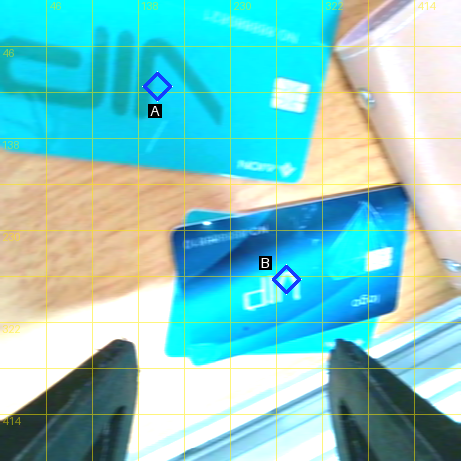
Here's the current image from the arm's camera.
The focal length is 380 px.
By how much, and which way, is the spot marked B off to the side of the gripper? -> right 0.7in
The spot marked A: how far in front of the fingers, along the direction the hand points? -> roughly 1.3in
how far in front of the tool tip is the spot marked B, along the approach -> roughly 1.6in
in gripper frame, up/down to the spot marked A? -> up 2.5in
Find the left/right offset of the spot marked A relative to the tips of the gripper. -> left 0.8in
